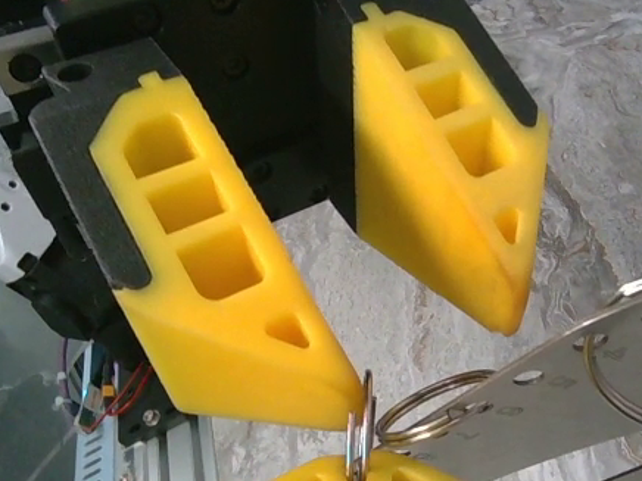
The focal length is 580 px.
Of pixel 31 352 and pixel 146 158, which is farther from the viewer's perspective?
pixel 31 352

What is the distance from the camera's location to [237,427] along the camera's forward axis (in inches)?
17.10

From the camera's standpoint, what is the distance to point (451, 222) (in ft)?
0.341

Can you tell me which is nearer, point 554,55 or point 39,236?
point 39,236

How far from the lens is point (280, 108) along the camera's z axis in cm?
14.3

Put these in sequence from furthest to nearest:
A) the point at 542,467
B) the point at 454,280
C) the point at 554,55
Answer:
the point at 554,55 → the point at 542,467 → the point at 454,280

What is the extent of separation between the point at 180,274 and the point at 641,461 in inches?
12.23

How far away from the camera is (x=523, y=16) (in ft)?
2.050

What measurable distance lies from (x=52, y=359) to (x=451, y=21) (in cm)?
58.9

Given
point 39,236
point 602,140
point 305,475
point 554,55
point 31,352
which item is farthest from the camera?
point 31,352

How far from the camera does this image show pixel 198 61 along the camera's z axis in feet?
0.408

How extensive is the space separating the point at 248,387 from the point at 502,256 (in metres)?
0.046

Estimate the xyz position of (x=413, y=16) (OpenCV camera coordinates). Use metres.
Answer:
(0.018, -0.044, 0.114)

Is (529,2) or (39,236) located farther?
(529,2)

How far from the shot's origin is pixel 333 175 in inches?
6.07

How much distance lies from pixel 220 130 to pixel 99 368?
459mm

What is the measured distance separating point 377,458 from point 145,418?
0.427 meters

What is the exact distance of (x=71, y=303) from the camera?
43.3 cm

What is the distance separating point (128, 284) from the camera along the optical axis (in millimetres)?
85

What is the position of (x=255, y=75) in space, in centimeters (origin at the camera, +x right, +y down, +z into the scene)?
(-1.5, -3.7, 13.3)

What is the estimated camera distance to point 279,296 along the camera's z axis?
8.7 cm

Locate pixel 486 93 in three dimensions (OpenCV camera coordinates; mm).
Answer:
(31, -28, 108)
